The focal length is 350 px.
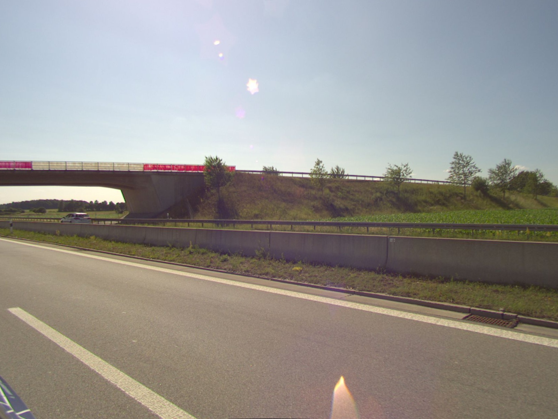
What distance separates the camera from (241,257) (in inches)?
405

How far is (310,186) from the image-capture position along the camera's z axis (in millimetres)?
58621

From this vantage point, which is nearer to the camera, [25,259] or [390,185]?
[25,259]

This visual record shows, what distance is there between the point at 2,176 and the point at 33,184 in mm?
3441

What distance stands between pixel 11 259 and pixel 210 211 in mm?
33669

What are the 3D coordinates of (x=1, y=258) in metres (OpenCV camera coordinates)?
(-9.59, 1.66, 11.81)

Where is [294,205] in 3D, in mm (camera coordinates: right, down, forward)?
(2259, -520, 50834)

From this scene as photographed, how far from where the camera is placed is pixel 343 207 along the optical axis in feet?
176

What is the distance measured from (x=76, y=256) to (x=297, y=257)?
8449mm

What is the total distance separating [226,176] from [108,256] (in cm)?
3596

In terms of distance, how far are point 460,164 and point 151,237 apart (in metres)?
73.7

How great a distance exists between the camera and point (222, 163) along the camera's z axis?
46255mm

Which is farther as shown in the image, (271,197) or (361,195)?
(361,195)

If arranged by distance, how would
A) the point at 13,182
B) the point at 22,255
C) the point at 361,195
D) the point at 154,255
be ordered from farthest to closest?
the point at 361,195
the point at 13,182
the point at 22,255
the point at 154,255

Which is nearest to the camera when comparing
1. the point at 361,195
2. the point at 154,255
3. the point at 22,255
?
the point at 154,255

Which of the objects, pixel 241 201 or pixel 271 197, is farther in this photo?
pixel 271 197

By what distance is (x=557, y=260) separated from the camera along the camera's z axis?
5.95 meters

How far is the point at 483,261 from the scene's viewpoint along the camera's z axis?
21.7 feet

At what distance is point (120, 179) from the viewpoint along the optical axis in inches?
1972

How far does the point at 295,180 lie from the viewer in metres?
58.6

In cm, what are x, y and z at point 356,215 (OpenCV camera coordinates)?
(1182, 87, 5346)

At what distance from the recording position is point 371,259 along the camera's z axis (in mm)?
7929

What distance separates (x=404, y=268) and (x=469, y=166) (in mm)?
75998
